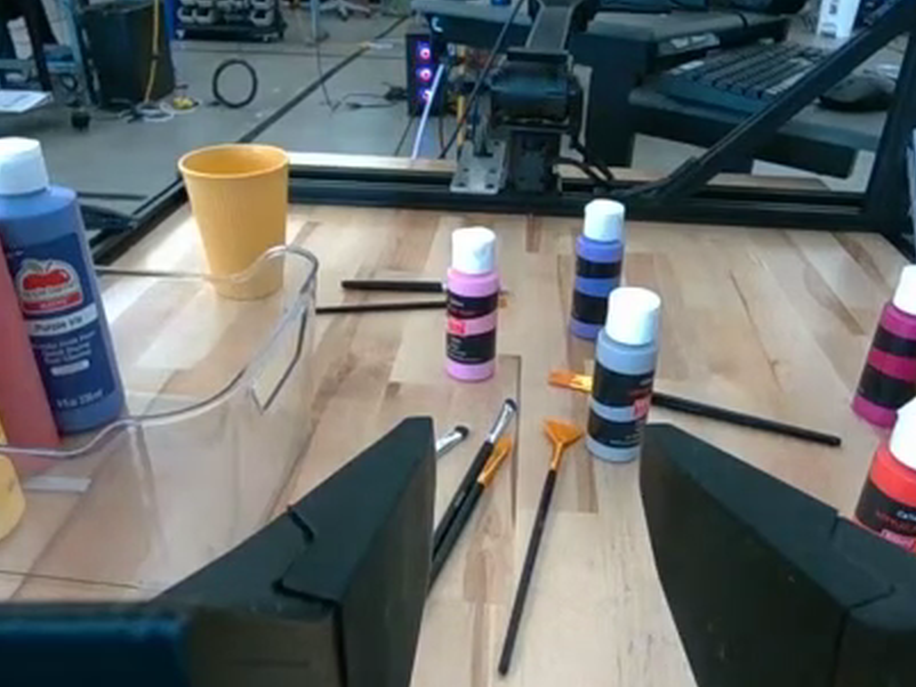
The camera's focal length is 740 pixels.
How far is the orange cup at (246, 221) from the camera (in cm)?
54.9
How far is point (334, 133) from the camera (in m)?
3.044
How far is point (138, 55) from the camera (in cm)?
348.1
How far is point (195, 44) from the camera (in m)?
4.209
